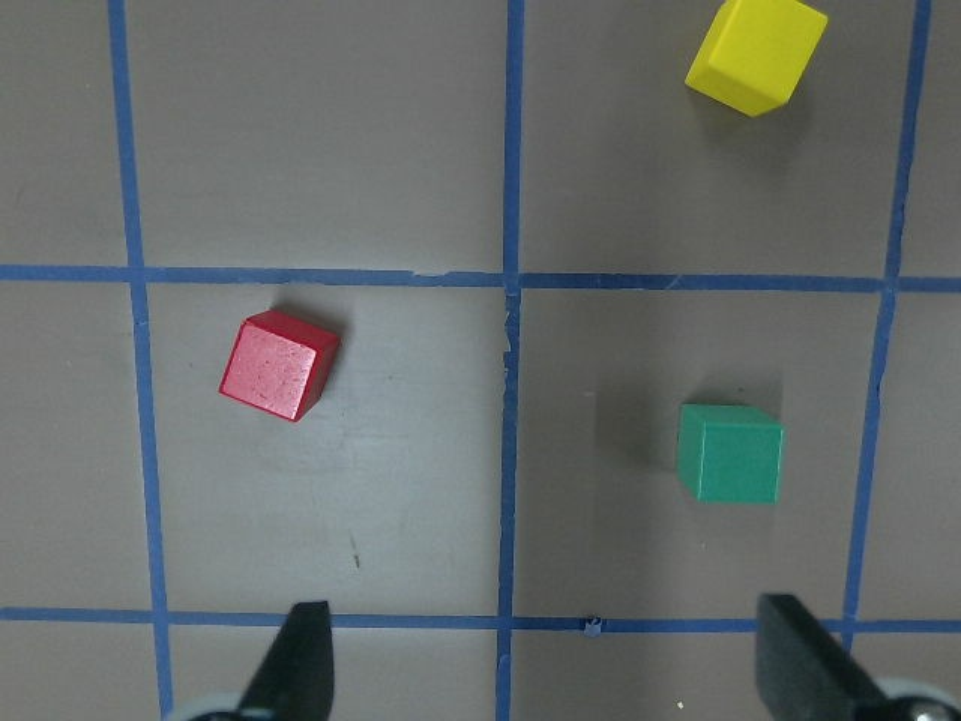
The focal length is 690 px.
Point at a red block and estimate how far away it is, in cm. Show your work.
Location: (281, 356)
Opposite edges: (261, 409), (296, 320)
Apparent size = √((296 − 261)² + (409 − 320)²) = 96 px
True size ≈ 6.0 cm
Distance from the camera = focal length × true size ÷ apparent size = 690 × 6.0 ÷ 96 = 43.1 cm
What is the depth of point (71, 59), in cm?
42.0
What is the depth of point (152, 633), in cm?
49.0
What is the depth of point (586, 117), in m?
0.43
